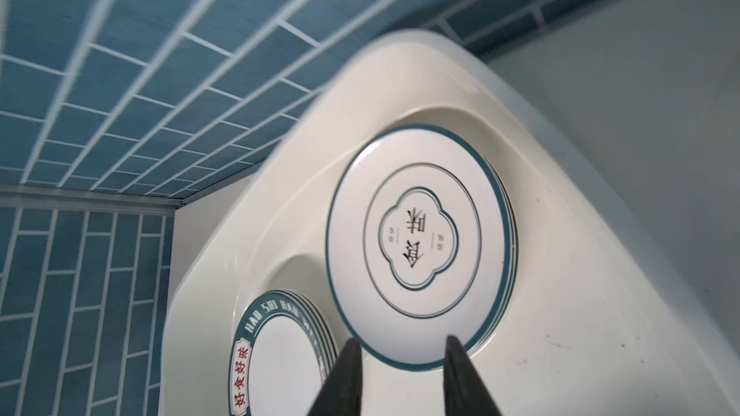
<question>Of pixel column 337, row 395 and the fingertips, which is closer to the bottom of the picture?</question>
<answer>pixel column 337, row 395</answer>
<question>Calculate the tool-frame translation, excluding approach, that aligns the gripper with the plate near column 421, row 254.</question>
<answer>24 millimeters right / 81 millimeters down</answer>
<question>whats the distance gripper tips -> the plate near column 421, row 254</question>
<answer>around 164 millimeters</answer>
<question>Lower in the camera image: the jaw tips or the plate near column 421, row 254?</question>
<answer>the jaw tips</answer>
